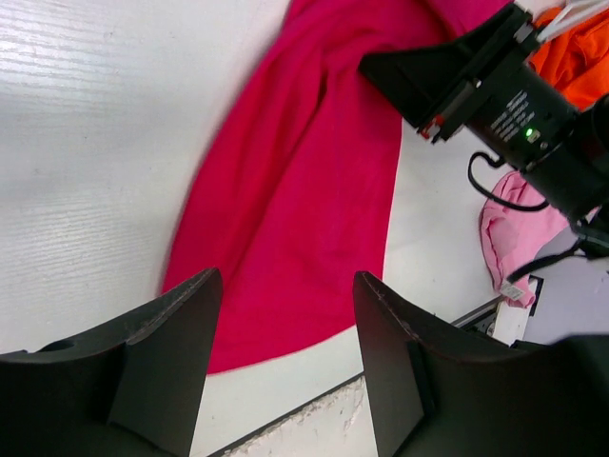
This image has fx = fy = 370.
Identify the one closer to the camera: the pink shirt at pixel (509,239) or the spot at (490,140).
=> the spot at (490,140)
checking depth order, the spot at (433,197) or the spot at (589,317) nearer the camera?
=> the spot at (433,197)
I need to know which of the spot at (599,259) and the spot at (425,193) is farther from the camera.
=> the spot at (425,193)
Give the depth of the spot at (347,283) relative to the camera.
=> 38.1 centimeters
